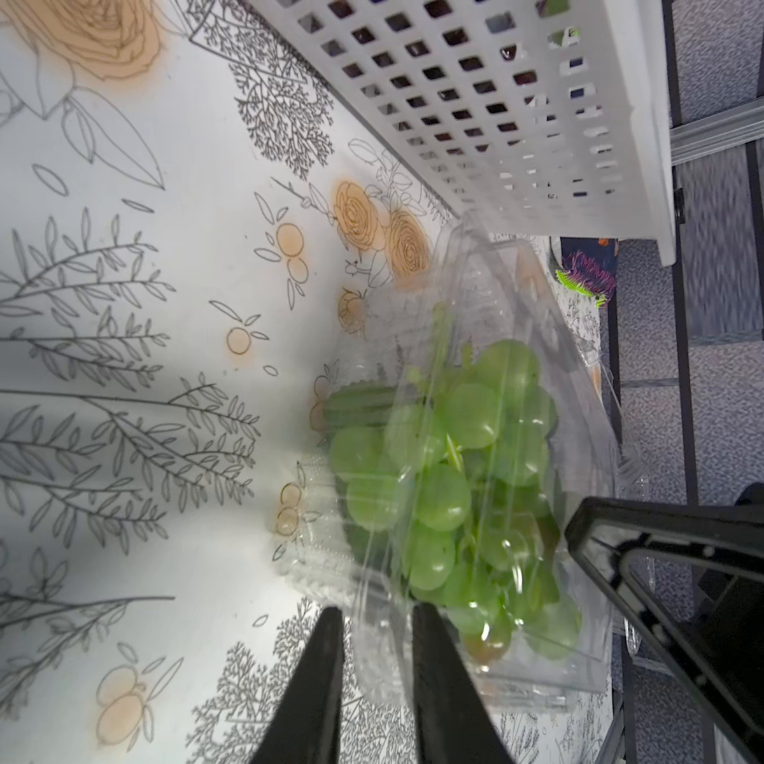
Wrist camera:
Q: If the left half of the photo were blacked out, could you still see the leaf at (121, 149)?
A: no
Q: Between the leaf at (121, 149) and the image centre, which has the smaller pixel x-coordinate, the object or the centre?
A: the object
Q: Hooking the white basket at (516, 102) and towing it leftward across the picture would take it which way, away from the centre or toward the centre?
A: toward the centre
